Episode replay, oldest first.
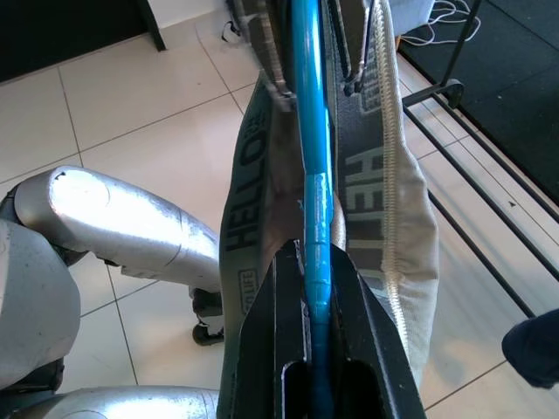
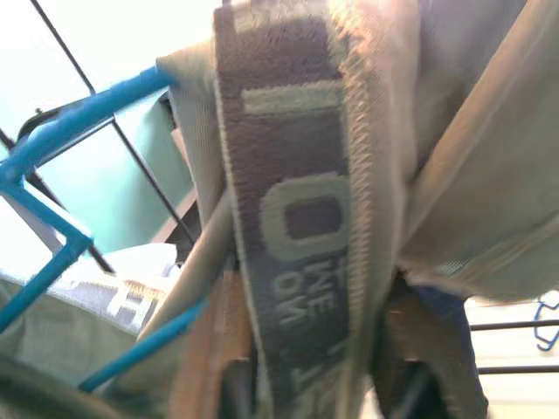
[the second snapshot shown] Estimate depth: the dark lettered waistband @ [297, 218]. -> ~6.1 centimetres
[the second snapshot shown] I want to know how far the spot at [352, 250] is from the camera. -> ~6.3 centimetres
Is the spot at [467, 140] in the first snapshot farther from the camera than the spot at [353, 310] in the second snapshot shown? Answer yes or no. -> yes
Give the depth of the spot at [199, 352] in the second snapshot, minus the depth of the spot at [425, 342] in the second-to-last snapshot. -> -8.1 centimetres
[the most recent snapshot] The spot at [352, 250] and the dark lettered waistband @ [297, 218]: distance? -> ~1.2 centimetres
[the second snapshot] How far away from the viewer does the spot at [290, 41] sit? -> ~6.1 centimetres
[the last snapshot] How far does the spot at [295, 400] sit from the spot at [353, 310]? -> ~2.4 centimetres
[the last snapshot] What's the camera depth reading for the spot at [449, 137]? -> ~6.6 centimetres
